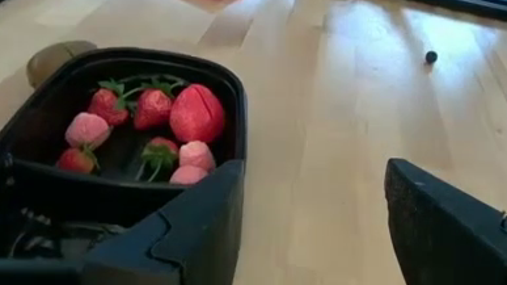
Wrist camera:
Query: whats the distance to the black tupperware tray at pixel <3, 183> from the gripper fingers
I need it in centimetres.
Result: 24 cm
